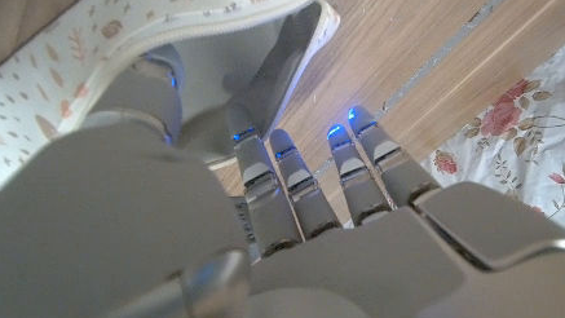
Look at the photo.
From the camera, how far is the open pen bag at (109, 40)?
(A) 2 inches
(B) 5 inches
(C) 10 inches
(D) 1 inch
B
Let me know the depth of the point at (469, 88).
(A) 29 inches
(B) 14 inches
B
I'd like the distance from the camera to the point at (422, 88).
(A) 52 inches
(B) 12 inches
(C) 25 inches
B
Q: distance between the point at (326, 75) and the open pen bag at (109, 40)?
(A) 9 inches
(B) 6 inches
B
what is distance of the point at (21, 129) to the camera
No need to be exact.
6 inches
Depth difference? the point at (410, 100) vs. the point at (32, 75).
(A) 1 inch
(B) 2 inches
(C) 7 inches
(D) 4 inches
C
